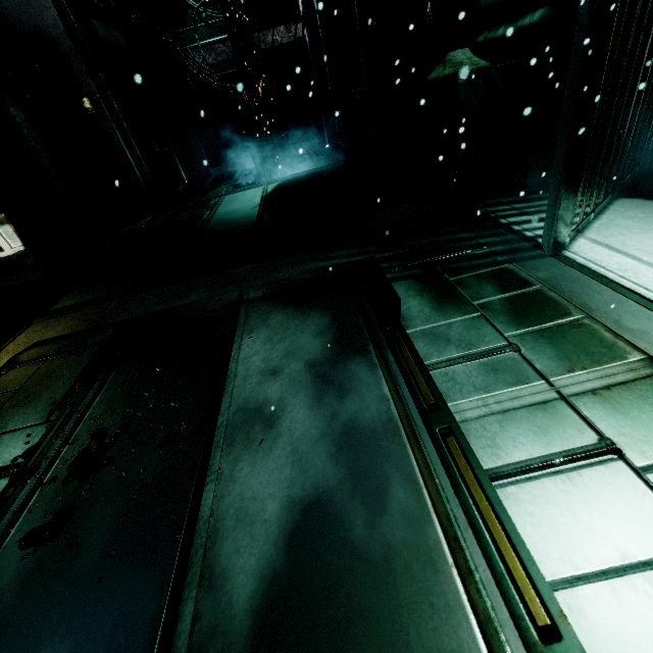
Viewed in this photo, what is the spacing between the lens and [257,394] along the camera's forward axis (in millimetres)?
1331

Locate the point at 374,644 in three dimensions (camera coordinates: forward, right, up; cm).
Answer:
(66, 10, -64)

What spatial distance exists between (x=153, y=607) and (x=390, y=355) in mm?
1044

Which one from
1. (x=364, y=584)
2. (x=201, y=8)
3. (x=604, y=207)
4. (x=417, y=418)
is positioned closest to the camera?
(x=364, y=584)

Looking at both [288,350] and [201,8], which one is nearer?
[288,350]

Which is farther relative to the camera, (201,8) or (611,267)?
(201,8)

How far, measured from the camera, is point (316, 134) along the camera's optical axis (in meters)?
8.25

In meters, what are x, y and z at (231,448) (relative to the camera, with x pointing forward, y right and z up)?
(1.14, -0.33, -0.43)

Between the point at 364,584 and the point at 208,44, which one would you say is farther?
the point at 208,44

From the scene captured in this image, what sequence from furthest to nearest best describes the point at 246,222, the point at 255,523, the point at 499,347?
the point at 246,222
the point at 499,347
the point at 255,523

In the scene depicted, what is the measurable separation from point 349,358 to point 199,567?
0.84m

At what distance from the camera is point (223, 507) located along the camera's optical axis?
0.97m

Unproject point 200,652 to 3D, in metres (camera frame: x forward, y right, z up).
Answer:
(0.71, -0.27, -0.71)

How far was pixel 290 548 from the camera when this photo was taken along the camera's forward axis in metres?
0.84

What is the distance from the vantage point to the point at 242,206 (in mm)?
4270

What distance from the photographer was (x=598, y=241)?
5.63 ft

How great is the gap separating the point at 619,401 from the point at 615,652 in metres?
0.64

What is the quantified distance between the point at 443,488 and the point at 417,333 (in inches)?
27.4

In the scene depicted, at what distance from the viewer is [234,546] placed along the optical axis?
87cm

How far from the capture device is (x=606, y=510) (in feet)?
2.51

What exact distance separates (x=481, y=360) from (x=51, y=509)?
62.5 inches

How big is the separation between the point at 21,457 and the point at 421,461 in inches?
62.9

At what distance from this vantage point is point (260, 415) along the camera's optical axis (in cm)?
123
